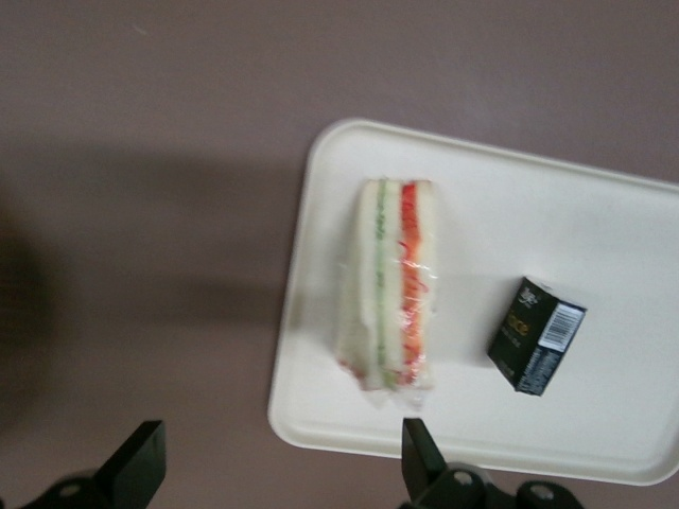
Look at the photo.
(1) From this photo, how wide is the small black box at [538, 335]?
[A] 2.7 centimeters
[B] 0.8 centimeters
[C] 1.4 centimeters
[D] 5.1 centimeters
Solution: [D]
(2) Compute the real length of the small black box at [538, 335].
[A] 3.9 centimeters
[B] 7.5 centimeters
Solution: [B]
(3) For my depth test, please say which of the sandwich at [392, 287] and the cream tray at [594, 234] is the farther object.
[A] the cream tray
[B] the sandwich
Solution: [A]
